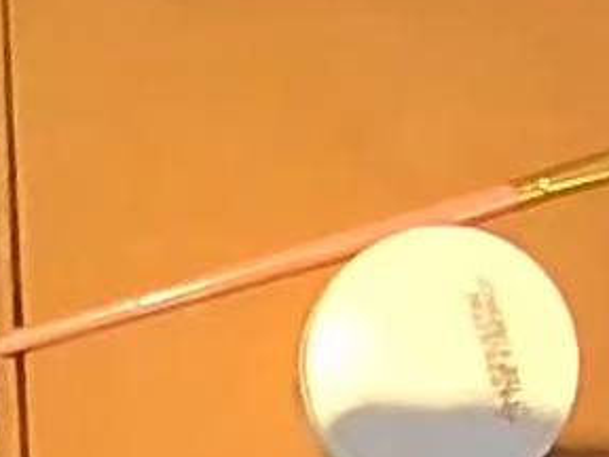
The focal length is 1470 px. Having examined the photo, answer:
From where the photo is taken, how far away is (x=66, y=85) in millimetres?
362

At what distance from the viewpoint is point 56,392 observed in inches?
14.00

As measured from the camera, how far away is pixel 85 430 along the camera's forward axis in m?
0.35

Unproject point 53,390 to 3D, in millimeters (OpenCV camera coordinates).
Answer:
(-60, 39, 355)

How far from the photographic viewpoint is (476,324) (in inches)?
11.83

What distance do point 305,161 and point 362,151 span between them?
0.56 inches

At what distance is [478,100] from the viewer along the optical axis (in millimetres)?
363

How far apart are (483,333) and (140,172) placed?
103mm

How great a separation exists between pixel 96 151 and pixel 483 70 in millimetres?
97

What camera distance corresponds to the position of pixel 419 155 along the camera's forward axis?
36.0 cm

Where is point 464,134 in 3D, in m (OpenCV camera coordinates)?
(0.039, -0.023, 0.361)

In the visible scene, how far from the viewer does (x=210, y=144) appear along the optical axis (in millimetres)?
360

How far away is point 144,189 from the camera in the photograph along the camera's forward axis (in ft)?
1.18

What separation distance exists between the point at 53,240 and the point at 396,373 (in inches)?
4.07

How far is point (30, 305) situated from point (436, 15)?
12.2 centimetres

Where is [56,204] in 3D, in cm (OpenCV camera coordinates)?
(-6.0, -0.6, 35.9)

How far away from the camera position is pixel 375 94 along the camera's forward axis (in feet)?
1.19
